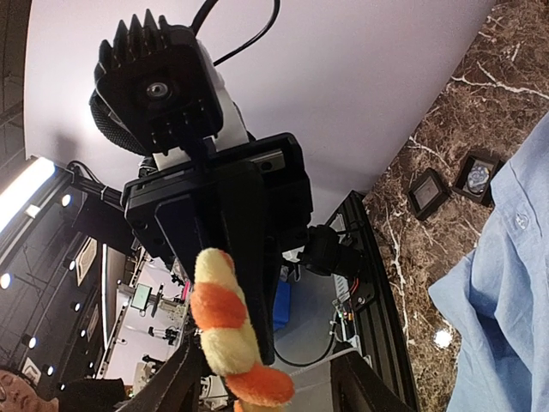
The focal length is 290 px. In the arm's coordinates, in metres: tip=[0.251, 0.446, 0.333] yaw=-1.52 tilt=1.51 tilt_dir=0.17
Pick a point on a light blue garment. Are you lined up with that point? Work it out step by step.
Light blue garment: at (492, 296)
Where the gripper would land if lowered vertically: (539, 378)
Offset right in the image: about 0.015 m, ignoring height (the point only appears left of the landing spot because of the viewpoint)
Offset up in the image: about 0.089 m
Image right, in the arm's axes = (cos(yaw), sin(yaw)) = (cos(-1.52), sin(-1.52)) = (0.051, -0.999)
Image up, in the arm's axes = (-sin(yaw), cos(yaw)) = (0.999, 0.051)
Move = offset right * image right + offset up * image up = 0.015 * (0.051, -0.999) + 0.089 * (0.999, 0.051) = (0.090, -0.010) m
New position = tip + move = (0.251, 0.446) + (0.090, -0.010) = (0.341, 0.436) m
Length of the move = sqrt(0.090^2 + (-0.010)^2) = 0.091 m
Lined up (within 0.02 m)? 0.091 >= 0.02, so no
